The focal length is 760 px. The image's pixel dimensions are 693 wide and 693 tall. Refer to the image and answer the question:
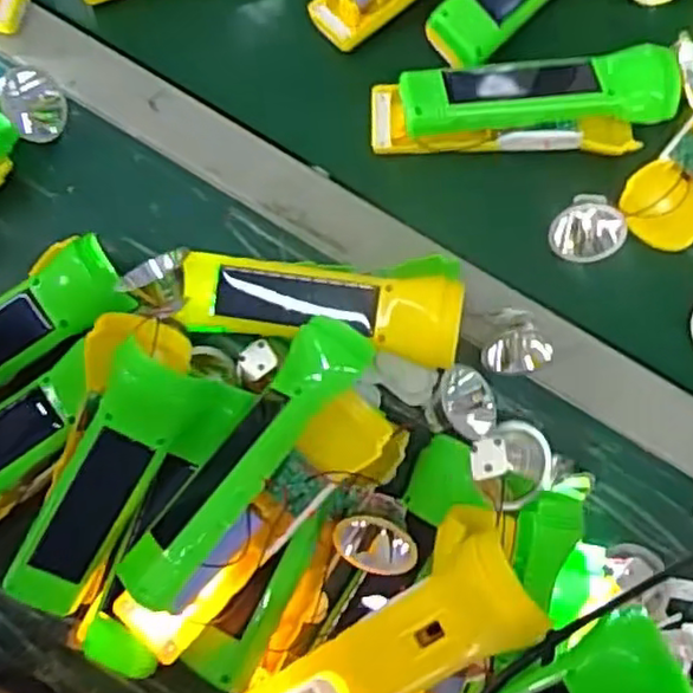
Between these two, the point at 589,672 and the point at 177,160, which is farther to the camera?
the point at 177,160

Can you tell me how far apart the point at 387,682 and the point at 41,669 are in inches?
8.64

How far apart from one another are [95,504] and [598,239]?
323 millimetres

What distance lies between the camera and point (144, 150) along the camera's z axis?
0.493 meters

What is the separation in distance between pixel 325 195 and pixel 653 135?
204 millimetres

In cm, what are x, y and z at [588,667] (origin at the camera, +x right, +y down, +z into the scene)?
(10.5, 14.0, 32.6)

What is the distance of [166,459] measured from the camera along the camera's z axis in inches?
16.05

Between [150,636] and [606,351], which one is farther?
[606,351]

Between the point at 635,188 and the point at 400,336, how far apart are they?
0.557ft

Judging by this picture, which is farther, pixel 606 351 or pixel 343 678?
pixel 606 351

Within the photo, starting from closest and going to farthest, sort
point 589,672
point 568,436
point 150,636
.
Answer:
point 589,672
point 150,636
point 568,436

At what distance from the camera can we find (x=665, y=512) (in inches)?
17.16

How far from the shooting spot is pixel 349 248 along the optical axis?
18.69 inches

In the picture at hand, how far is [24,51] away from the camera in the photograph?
0.505m

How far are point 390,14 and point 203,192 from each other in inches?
6.48

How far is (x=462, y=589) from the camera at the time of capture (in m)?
0.341

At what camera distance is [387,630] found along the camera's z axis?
13.79 inches

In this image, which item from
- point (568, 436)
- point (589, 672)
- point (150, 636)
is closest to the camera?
point (589, 672)

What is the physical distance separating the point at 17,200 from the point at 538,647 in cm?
39.9

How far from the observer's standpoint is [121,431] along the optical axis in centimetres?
38.3

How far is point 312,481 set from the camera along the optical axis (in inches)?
14.80

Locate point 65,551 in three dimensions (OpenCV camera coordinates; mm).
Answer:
(-148, 108, 407)

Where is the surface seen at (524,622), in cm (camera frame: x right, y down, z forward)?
(7.6, 11.8, 32.1)
